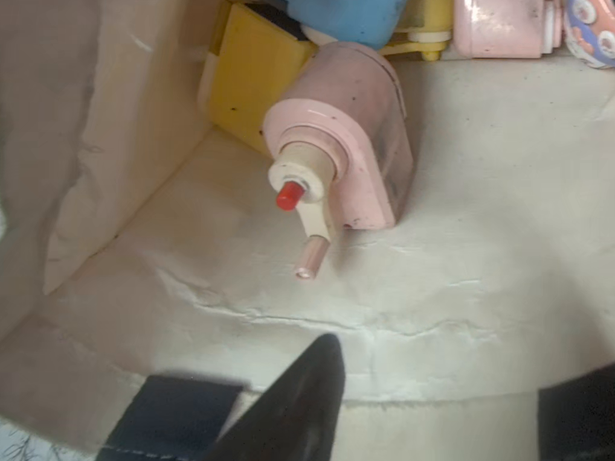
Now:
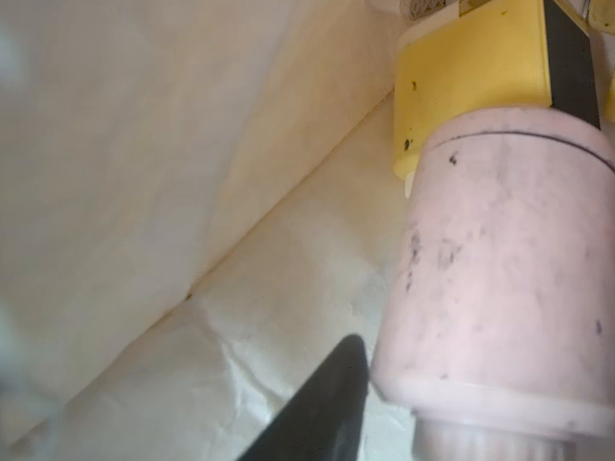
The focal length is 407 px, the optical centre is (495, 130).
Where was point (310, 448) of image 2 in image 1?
on the gripper
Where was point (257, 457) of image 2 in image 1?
on the gripper
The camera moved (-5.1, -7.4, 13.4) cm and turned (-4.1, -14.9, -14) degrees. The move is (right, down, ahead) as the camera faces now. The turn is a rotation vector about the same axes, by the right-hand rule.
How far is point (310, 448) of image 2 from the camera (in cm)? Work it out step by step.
Same point in image 1: it moves with the camera, so can't triangulate
Estimated depth ≈ 6.8 cm
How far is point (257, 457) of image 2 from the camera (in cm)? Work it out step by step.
Same point in image 1: it moves with the camera, so can't triangulate
Estimated depth ≈ 6.2 cm
